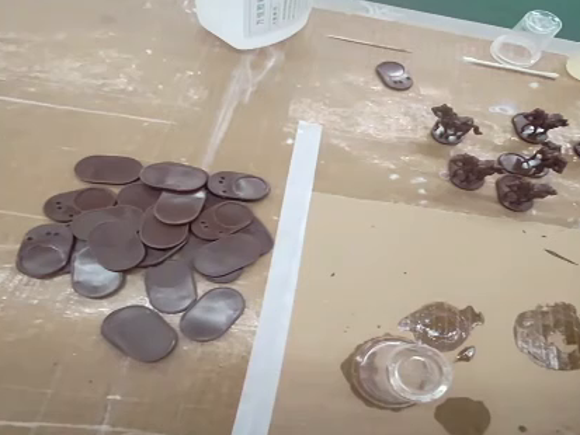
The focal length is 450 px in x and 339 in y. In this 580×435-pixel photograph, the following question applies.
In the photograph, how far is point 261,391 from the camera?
0.665ft

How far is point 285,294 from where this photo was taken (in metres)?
0.224

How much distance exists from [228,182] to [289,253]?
63 millimetres

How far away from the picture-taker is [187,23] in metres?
0.316

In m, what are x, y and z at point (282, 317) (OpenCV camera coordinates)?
(-0.003, 0.064, 0.218)

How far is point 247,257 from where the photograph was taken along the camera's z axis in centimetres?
23.2

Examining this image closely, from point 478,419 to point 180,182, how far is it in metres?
0.213

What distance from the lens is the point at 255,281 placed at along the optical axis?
228 mm

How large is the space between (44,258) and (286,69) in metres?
0.216

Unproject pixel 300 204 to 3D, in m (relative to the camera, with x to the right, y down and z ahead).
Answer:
(0.006, -0.010, 0.251)

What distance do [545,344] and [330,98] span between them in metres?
0.232

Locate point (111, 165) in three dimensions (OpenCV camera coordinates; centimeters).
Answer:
(-9.8, -3.8, 25.2)

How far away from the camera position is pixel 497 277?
9.32 inches

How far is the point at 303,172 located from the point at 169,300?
119 millimetres

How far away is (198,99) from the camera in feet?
0.931

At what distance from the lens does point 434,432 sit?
198 mm

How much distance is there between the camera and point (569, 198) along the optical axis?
0.276 m

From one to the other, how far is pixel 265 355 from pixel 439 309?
0.092m
